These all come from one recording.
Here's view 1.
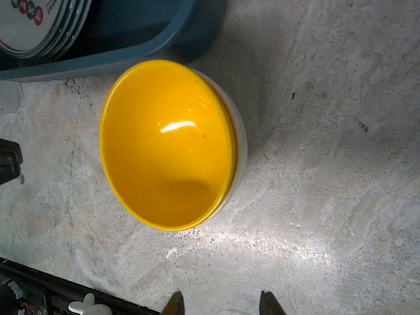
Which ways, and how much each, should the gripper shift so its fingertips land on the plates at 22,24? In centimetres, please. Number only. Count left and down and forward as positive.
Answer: 23.3, -13.2, 24.5
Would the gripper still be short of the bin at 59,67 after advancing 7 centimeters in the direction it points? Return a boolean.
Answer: true
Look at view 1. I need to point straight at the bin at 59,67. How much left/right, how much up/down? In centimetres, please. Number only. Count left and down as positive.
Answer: 13.6, -8.9
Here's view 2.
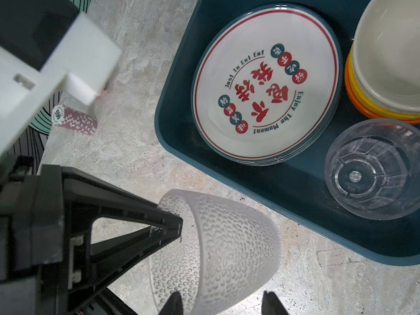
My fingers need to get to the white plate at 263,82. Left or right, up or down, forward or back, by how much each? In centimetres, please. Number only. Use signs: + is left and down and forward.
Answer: -6.3, -7.1, 25.7
